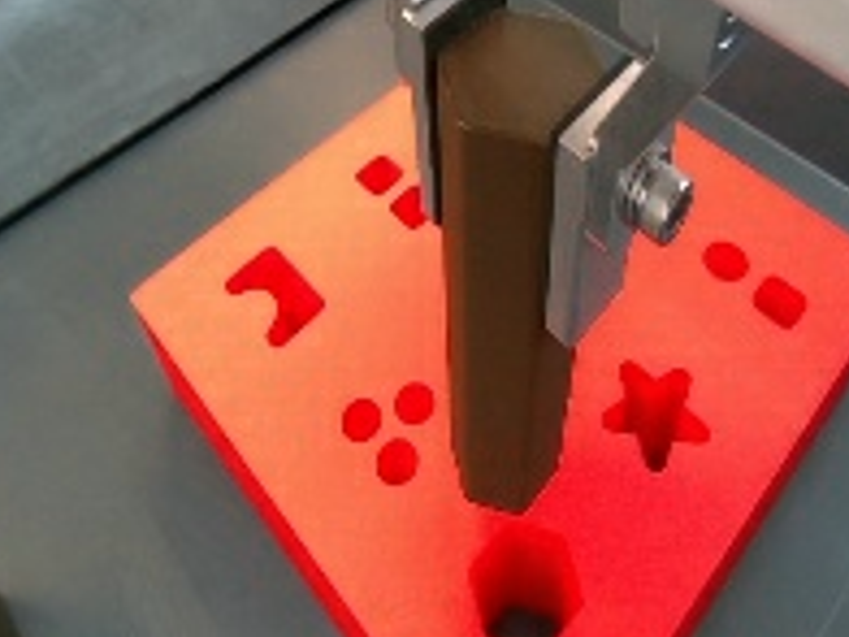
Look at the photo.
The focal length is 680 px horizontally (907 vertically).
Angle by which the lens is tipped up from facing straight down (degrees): 44
